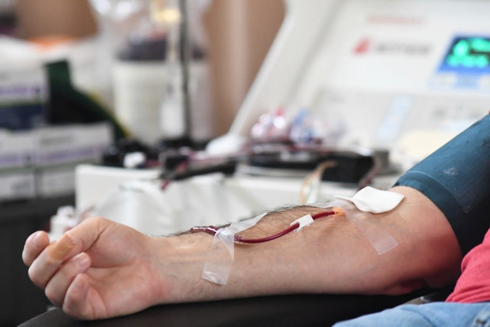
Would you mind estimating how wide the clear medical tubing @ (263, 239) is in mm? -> 4 mm.
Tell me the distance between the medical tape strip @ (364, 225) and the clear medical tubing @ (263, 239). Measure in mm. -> 94 mm.
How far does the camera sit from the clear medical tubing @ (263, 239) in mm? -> 895 mm.
